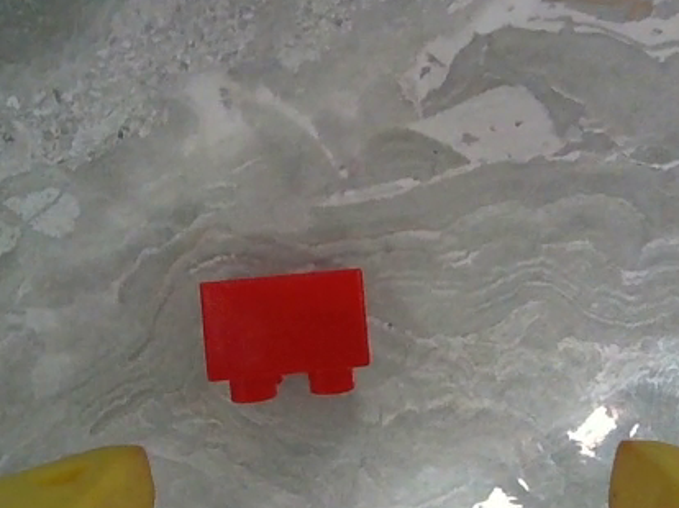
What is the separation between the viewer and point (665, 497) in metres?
0.075

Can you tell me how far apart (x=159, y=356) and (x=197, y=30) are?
0.261 feet

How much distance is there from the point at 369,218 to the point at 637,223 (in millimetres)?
68

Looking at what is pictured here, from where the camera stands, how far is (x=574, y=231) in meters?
0.158

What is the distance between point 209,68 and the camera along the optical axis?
158 millimetres

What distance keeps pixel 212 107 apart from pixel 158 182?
0.074ft

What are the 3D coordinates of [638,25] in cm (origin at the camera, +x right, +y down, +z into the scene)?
(7.7, -5.9, 16.0)

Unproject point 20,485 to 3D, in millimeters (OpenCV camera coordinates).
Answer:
(-38, 27, 78)

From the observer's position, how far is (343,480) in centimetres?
15.5

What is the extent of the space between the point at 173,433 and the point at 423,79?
4.14 inches

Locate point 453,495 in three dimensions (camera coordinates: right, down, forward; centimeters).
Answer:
(2.8, 5.8, 15.6)

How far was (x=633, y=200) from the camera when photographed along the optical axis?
159 mm

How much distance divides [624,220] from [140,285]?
120 mm

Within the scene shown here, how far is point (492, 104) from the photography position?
0.521ft

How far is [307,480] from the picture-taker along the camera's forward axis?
6.12 inches

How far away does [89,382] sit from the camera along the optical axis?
0.155 metres

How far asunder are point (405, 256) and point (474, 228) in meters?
0.018

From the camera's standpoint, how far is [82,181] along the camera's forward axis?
6.15 inches
